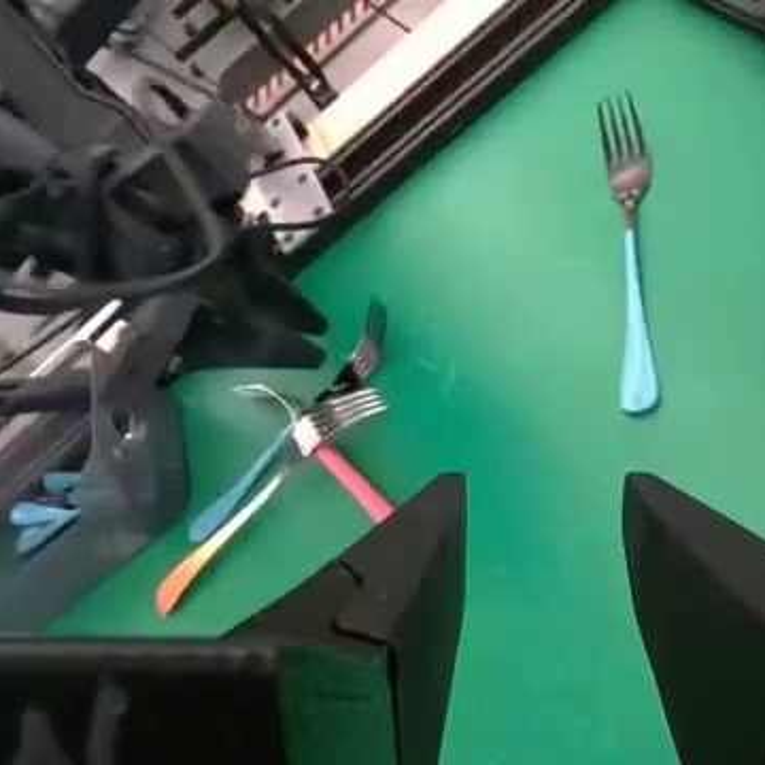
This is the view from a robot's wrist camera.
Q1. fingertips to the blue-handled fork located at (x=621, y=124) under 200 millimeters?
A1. No

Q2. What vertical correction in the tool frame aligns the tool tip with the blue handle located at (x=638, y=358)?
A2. 57 millimeters down

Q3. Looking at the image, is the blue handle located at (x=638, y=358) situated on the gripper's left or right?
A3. right

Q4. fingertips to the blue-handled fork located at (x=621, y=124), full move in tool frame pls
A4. 83 millimeters right, 60 millimeters up and 394 millimeters forward

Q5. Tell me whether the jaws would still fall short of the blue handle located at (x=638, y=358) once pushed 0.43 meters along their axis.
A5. No

